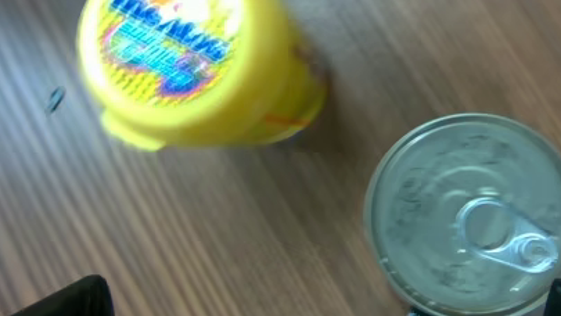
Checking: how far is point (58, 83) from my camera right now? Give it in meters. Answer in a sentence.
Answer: The range from the camera to point (58, 83) is 0.238 m.
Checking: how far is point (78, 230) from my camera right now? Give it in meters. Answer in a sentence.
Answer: The range from the camera to point (78, 230) is 0.239 m.
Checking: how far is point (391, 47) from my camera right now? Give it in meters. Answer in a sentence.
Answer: The range from the camera to point (391, 47) is 0.193 m.
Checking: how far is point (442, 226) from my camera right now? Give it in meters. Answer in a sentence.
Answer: The range from the camera to point (442, 226) is 0.161 m.
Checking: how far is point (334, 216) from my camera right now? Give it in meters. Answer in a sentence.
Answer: The range from the camera to point (334, 216) is 0.204 m.
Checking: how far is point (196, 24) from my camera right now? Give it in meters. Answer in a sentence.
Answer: The range from the camera to point (196, 24) is 0.114 m.
